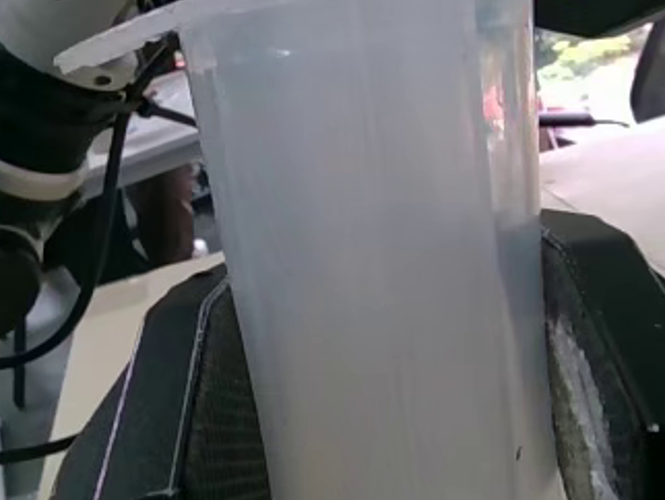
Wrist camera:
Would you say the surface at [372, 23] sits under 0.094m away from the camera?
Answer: yes
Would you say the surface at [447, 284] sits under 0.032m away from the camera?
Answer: no
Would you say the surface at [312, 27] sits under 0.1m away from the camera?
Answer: yes
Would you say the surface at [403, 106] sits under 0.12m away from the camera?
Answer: yes
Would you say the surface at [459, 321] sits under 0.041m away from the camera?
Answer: no
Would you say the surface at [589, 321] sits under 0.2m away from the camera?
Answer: yes
